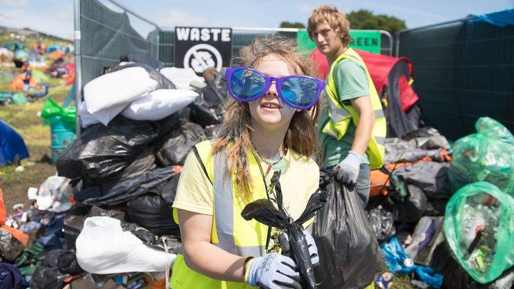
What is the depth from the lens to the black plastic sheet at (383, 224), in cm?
355.3
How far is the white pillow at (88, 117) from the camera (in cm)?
313.7
